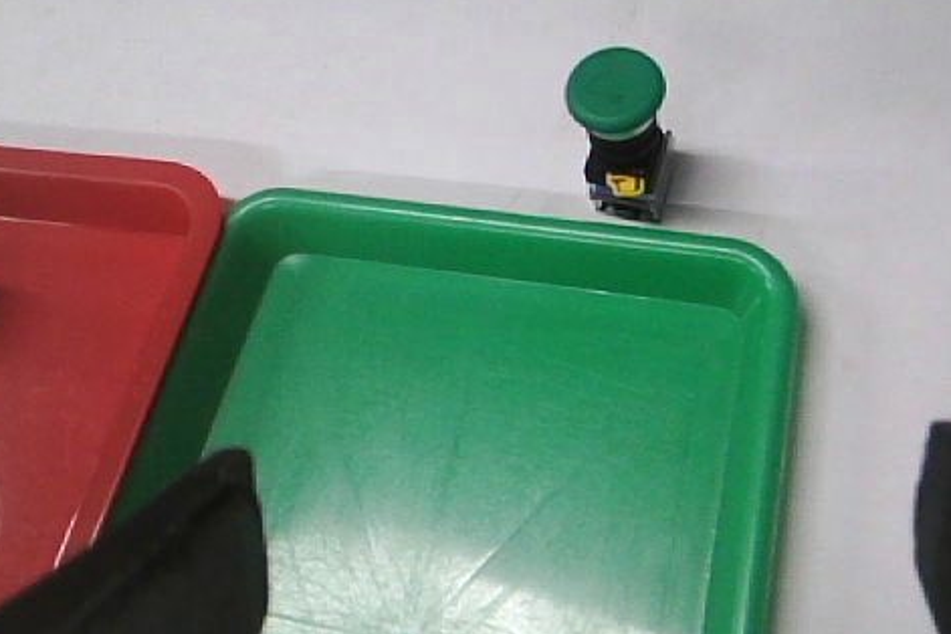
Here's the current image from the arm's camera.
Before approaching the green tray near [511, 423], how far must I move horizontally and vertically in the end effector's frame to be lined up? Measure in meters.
Left 0.03m, then down 0.14m.

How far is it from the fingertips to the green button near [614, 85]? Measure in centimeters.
27cm.

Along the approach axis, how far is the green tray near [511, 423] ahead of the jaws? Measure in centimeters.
25cm.

